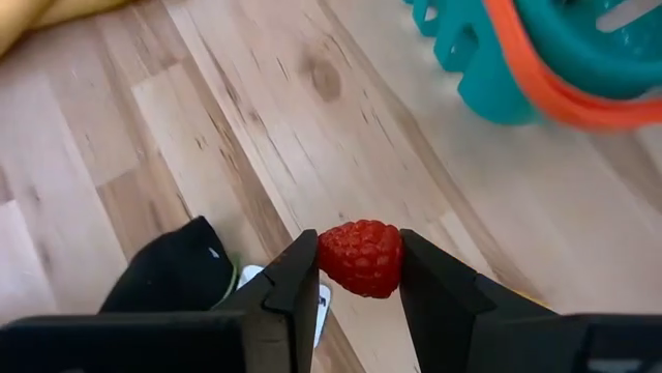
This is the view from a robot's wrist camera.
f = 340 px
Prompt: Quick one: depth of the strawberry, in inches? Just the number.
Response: 4

